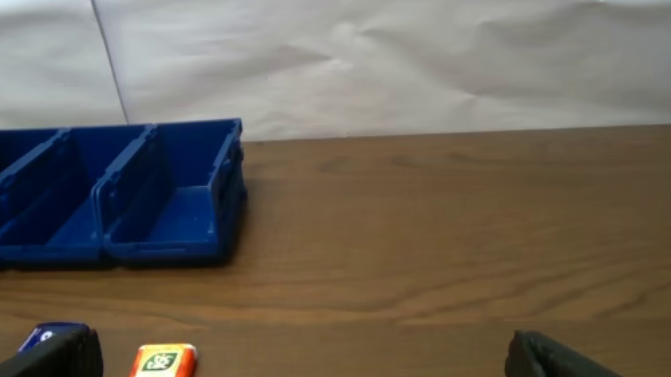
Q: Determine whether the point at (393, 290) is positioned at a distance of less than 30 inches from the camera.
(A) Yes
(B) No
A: A
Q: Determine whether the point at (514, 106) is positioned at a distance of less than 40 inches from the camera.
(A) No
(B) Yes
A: B
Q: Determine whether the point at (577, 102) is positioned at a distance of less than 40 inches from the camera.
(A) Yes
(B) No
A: A
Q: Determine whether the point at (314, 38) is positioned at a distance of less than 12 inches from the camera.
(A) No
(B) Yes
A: A
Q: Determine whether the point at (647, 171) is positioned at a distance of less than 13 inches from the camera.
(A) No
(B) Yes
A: A
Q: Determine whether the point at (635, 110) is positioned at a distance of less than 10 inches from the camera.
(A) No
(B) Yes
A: A
